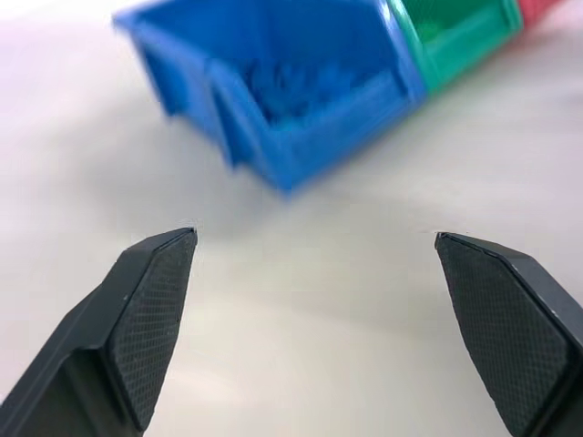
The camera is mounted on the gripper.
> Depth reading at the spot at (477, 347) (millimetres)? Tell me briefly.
Estimated at 81 mm.
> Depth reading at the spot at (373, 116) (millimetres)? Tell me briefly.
Estimated at 203 mm.
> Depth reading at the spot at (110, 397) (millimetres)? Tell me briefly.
Estimated at 61 mm.
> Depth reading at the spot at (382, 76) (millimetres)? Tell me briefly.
Estimated at 210 mm.
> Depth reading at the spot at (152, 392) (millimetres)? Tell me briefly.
Estimated at 71 mm.
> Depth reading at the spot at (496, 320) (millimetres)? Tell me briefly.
Estimated at 74 mm.
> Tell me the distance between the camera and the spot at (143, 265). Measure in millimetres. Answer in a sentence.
It's roughly 71 mm from the lens.
